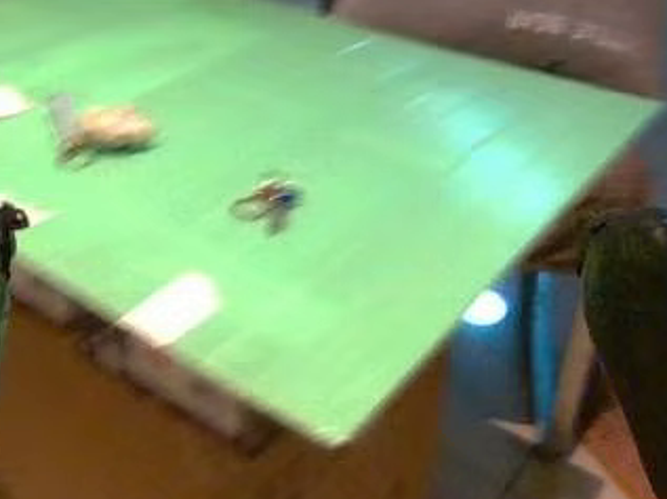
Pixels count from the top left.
The camera depth at pixel (x=49, y=20) is 783 millimetres.
By my estimate, pixel (x=249, y=481) is 489 millimetres from the camera.
From the lens, pixel (x=325, y=308) is about 459 millimetres away.
From the viewpoint of this photo, pixel (x=573, y=398) is 1054 millimetres away.
The camera is separated from pixel (x=85, y=348) by 468 millimetres.
Between pixel (x=575, y=171) and pixel (x=167, y=295), the nearer to the camera turns out to be pixel (x=167, y=295).
